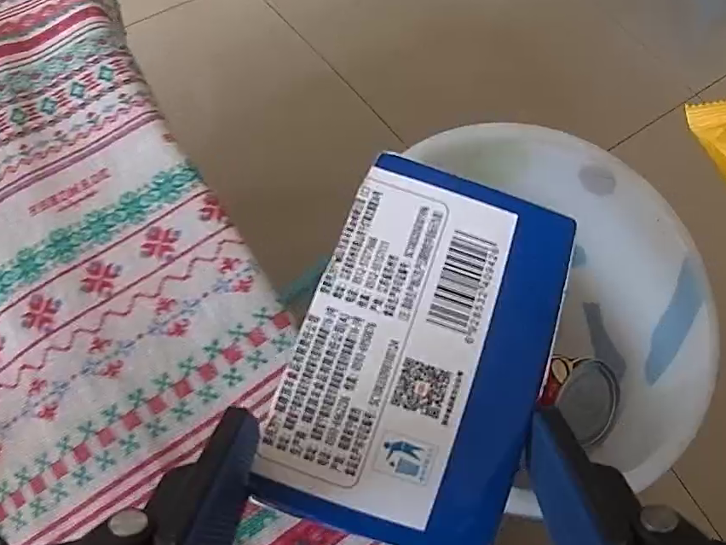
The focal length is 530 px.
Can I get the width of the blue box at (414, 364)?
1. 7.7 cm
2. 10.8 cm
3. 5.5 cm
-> 3. 5.5 cm
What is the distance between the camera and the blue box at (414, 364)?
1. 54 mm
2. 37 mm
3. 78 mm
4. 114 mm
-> 4. 114 mm
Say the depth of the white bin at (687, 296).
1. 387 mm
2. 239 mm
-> 2. 239 mm
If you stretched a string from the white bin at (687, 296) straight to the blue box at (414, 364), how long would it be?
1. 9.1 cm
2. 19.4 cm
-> 2. 19.4 cm
